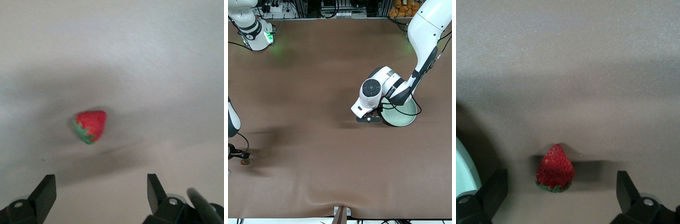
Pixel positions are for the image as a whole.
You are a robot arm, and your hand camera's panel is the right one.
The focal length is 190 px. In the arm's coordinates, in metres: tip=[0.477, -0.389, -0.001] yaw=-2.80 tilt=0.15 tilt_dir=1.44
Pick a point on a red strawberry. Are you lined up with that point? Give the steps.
Red strawberry: pixel (555, 169)
Where the gripper would land: (562, 181)
Offset right in the picture ~ -0.002 m
Offset up in the picture ~ 0.020 m
Picture right, in the arm's axes = (cos(yaw), sin(yaw)) = (cos(-2.80), sin(-2.80)) = (-0.942, -0.335)
Picture up, in the arm's axes = (-sin(yaw), cos(yaw)) = (0.335, -0.942)
Move = offset right * picture right + offset up * picture up = -0.002 * (-0.942, -0.335) + 0.020 * (0.335, -0.942) = (0.009, -0.018) m
Goal = tip + move = (0.477, -0.389) + (0.009, -0.018) = (0.486, -0.407) m
Length of the move = sqrt(0.009**2 + (-0.018)**2) = 0.02012 m
Lined up (within 0.02 m)? 0.02012 >= 0.02, so no
